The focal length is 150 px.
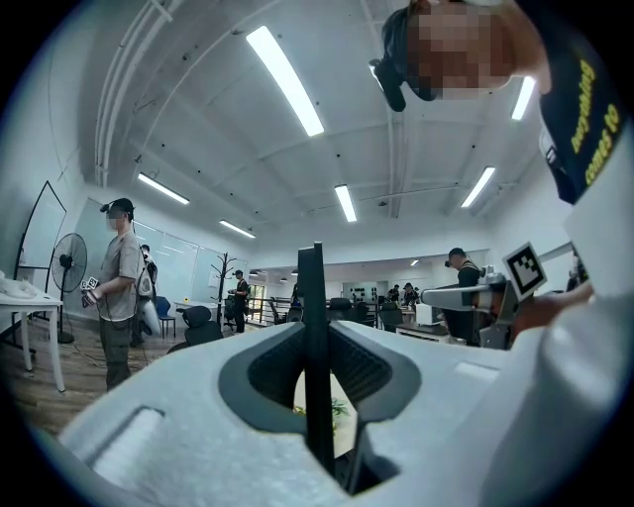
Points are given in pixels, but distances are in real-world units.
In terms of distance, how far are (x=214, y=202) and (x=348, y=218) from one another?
153.37 inches

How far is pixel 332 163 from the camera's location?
2816 mm

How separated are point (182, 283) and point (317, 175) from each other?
448.9 centimetres

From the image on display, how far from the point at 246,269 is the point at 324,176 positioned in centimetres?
441.9

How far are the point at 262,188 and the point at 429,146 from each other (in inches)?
149.75

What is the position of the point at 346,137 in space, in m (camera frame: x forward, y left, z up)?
(2.203, -0.513, 1.969)

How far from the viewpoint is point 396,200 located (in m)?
3.40

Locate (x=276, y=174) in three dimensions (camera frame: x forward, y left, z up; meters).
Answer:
(3.159, 0.908, 1.745)

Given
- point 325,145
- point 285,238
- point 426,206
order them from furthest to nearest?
point 285,238 > point 426,206 > point 325,145

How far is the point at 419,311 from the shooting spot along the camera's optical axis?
1673mm

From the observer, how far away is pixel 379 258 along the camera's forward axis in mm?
4045

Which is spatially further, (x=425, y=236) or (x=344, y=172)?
(x=425, y=236)

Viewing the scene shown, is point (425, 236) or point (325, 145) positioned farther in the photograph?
point (425, 236)

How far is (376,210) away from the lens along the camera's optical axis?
4.19 metres

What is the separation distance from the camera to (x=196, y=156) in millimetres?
2399

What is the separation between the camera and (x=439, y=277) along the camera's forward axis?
4.25 m

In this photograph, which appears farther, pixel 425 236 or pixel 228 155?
pixel 425 236

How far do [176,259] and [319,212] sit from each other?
4345 millimetres

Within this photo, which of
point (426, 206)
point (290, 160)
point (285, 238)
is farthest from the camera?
point (285, 238)

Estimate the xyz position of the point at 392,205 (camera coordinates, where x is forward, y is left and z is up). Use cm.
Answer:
(368.5, -204.7, 122.0)

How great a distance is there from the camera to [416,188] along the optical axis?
3065 millimetres

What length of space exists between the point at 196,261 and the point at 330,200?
4.26 metres

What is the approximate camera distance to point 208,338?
2.769ft
